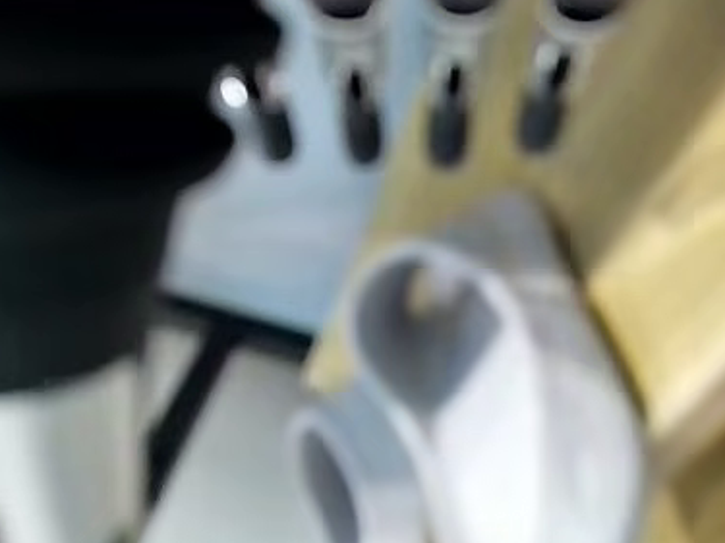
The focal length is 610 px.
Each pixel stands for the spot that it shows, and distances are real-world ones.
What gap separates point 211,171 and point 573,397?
0.438 feet

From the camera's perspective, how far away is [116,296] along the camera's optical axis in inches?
3.50

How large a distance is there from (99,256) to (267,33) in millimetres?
36

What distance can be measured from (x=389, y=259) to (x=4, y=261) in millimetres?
199

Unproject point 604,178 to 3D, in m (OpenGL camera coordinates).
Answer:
(0.089, 0.034, -0.218)

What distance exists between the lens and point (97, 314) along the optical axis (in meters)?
0.090

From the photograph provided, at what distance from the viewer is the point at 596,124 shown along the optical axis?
0.230m

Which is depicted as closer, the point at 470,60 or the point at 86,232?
the point at 86,232

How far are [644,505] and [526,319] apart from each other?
6.2 centimetres

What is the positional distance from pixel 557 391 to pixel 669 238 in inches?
2.30

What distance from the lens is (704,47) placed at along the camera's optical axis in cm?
18.1

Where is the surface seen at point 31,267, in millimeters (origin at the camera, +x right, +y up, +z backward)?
(-41, 1, -81)

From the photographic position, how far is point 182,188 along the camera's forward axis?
0.252 feet

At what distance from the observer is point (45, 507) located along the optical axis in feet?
0.391

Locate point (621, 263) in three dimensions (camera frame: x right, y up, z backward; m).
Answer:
(0.087, 0.003, -0.198)

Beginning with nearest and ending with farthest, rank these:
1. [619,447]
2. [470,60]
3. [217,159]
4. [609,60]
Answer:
1. [217,159]
2. [470,60]
3. [619,447]
4. [609,60]

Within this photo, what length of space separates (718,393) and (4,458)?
159mm

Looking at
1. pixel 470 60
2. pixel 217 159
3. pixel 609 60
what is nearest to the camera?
pixel 217 159

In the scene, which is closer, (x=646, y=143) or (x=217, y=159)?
(x=217, y=159)

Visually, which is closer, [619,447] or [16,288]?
[16,288]

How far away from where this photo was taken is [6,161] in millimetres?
66

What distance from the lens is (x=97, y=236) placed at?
3.11 inches

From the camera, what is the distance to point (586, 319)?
196 millimetres
